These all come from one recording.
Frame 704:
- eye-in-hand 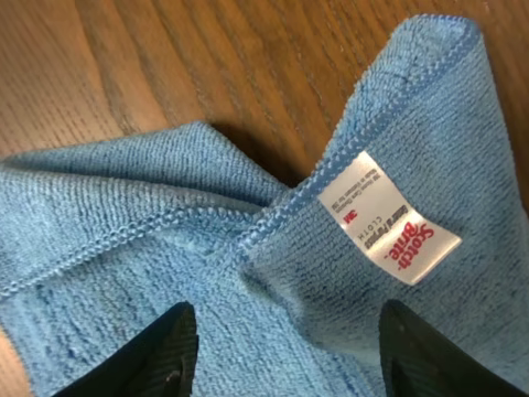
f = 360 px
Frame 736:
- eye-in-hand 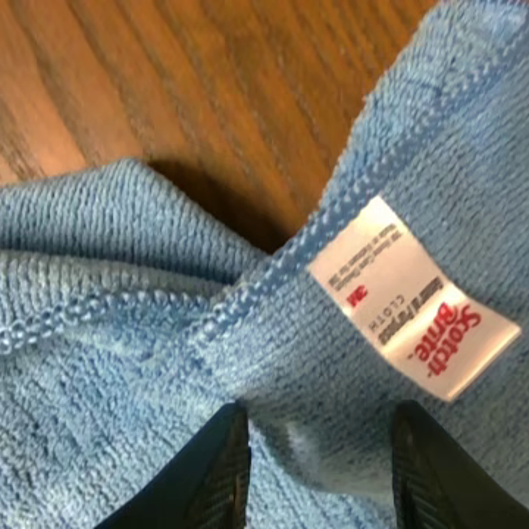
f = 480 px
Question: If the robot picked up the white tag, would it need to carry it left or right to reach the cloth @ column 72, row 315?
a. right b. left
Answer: b

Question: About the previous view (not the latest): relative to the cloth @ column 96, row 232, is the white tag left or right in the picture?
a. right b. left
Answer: a

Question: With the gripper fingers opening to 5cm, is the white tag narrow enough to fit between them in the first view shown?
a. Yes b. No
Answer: a

